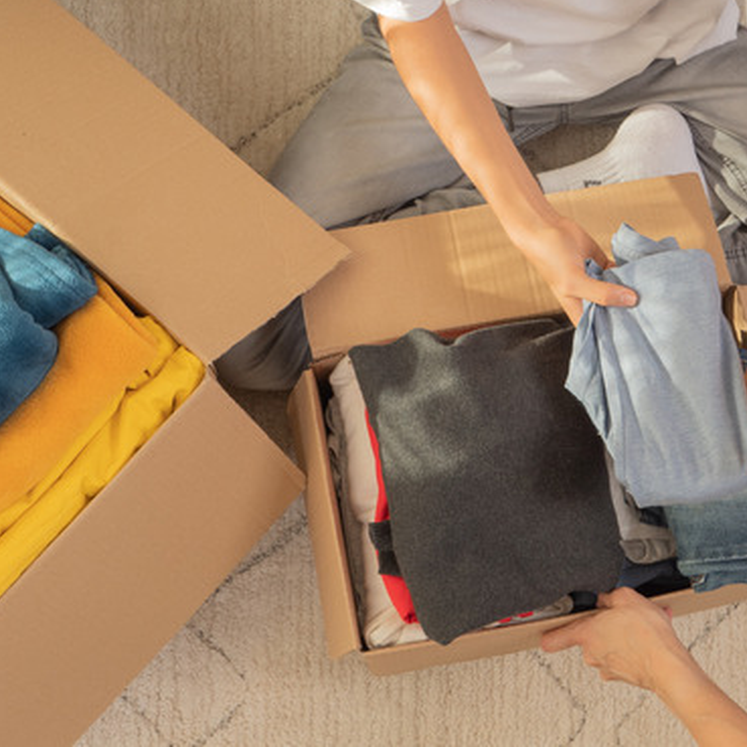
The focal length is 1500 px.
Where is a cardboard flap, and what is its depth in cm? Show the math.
Position in the image: (480, 264)
Opposite edges: (306, 308), (707, 207)
Apparent size = sqrt((707 - 306)^2 + (308 - 207)^2) = 414 px
Physical size ≈ 36.6 cm
Distance from the camera = focal length * physical size / apparent size = 1500 * 36.6 / 414 = 132.6 cm
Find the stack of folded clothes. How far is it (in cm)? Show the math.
Position in the image: (545, 464)
Opposite edges: (343, 517), (743, 407)
Apparent size = sqrt((743 - 343)^2 + (517 - 407)^2) = 415 px
Physical size ≈ 34.5 cm
Distance from the camera = focal length * physical size / apparent size = 1500 * 34.5 / 415 = 124.7 cm
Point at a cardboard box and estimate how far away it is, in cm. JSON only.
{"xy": [505, 292], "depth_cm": 132.9}
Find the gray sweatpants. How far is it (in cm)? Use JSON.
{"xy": [424, 175], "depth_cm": 148.3}
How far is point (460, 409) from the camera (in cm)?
124.6
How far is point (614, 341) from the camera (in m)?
1.172
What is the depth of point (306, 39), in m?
1.677
